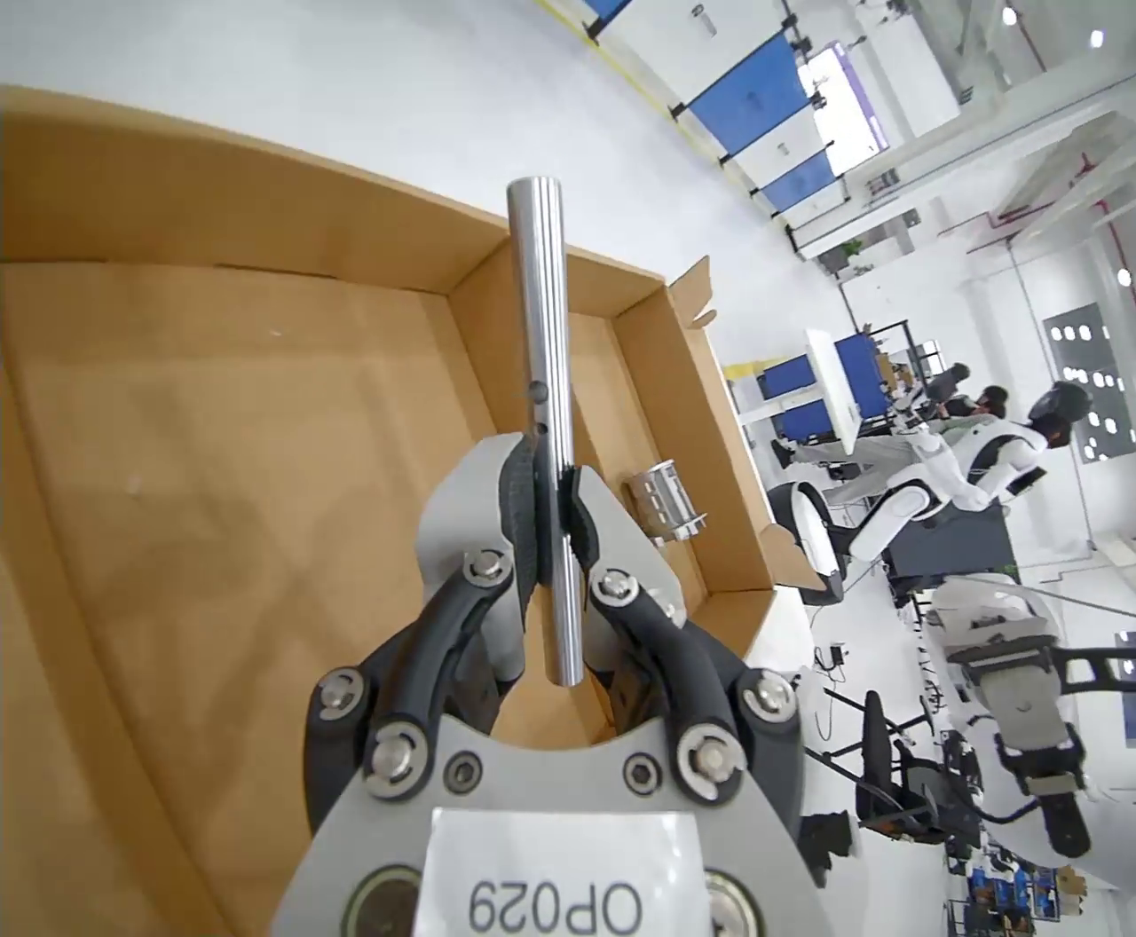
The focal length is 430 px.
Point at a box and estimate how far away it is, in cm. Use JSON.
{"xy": [223, 429], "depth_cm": 16.5}
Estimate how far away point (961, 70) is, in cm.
384.6
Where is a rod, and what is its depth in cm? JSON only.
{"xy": [541, 311], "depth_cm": 11.6}
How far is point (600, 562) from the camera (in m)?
0.092
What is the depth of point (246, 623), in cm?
15.4
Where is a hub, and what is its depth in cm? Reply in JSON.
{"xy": [664, 503], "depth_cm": 34.2}
